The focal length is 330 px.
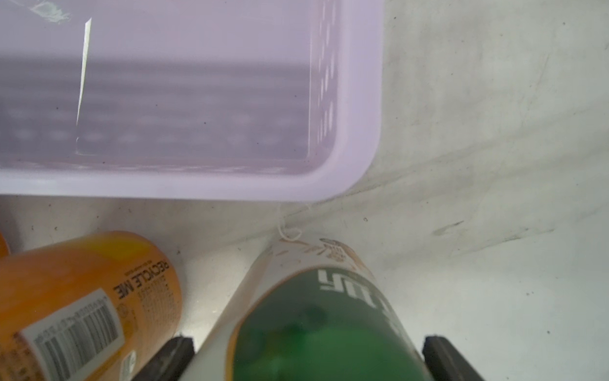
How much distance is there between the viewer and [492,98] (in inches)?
6.37

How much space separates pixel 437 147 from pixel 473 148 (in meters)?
0.018

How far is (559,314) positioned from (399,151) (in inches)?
4.37

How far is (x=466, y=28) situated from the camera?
0.160 m

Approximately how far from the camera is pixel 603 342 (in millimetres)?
167

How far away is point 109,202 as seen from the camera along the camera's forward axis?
0.557ft

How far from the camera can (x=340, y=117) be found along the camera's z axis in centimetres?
8.5

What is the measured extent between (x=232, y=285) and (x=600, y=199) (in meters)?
0.191

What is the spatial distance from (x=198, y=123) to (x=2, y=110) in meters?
0.100

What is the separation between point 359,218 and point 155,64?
0.414 feet

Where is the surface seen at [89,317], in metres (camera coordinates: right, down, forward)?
(-0.065, 0.035, 0.103)

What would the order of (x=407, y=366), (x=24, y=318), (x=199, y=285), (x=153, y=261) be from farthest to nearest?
(x=199, y=285) > (x=153, y=261) > (x=24, y=318) > (x=407, y=366)

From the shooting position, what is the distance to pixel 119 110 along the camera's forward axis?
165mm

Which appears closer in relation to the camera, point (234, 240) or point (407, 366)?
point (407, 366)

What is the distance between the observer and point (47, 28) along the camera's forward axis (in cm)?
16.3

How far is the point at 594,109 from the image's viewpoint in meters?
0.161

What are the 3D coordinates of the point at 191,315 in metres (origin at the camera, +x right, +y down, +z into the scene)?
(-0.057, 0.058, 0.171)

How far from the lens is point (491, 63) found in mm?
161

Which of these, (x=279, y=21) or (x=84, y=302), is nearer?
(x=84, y=302)

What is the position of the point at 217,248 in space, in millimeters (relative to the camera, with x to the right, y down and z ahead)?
(-44, 27, 170)

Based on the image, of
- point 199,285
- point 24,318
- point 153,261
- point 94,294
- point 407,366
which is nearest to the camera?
point 407,366

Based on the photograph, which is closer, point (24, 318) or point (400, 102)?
point (24, 318)
